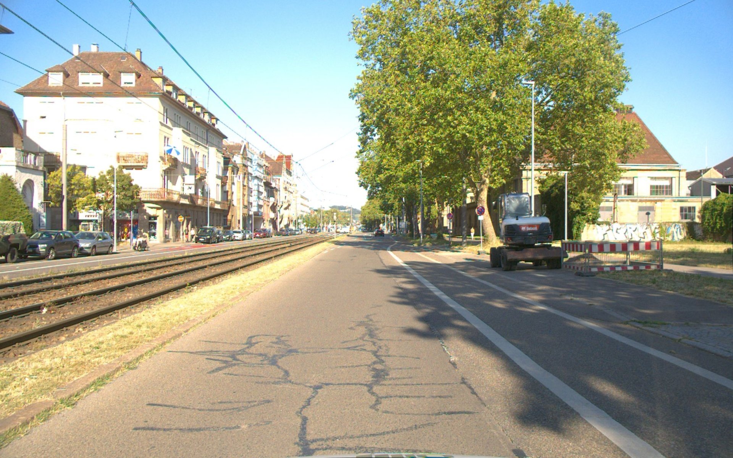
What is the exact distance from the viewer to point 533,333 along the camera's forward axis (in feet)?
31.3

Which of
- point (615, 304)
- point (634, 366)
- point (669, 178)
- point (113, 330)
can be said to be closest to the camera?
point (634, 366)

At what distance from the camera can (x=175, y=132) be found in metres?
72.2

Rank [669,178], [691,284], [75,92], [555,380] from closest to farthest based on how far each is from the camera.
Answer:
[555,380] → [691,284] → [75,92] → [669,178]

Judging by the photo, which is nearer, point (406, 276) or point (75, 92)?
point (406, 276)

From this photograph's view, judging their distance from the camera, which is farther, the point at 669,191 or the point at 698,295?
the point at 669,191

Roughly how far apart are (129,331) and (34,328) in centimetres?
217

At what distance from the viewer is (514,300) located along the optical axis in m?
14.0

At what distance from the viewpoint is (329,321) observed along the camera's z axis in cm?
1016

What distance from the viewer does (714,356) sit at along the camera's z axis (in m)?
8.21

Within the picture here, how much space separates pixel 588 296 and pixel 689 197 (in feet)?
191

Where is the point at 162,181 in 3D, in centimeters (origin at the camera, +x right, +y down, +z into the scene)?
(-2325, -465, 6838)

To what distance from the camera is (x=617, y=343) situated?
29.2 ft

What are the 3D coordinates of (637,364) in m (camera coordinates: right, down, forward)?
(3.20, 1.60, 7.44)

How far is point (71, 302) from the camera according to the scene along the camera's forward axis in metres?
12.9

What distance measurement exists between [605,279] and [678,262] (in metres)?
7.28

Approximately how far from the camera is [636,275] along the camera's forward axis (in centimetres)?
1854

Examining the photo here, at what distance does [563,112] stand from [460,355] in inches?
1339

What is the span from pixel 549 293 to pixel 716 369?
833cm

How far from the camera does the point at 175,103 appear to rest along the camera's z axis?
234ft

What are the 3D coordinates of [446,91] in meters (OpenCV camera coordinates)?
(4.00, -6.94, 33.44)

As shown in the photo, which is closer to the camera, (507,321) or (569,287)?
(507,321)

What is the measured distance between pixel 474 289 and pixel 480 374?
9.94 m
